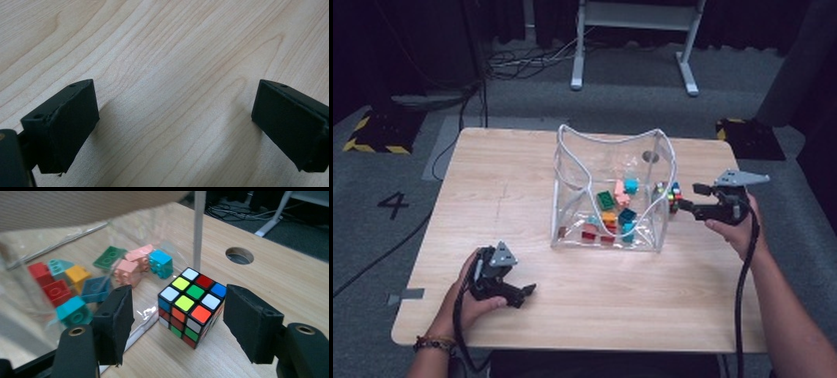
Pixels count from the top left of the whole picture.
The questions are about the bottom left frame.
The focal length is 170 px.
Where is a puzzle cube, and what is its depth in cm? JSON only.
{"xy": [191, 306], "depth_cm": 16.3}
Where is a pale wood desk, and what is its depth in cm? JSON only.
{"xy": [271, 284], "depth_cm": 25.9}
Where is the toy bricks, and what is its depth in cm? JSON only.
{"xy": [96, 279], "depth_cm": 21.6}
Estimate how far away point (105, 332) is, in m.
0.068
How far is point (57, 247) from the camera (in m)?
0.313
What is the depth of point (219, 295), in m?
0.172
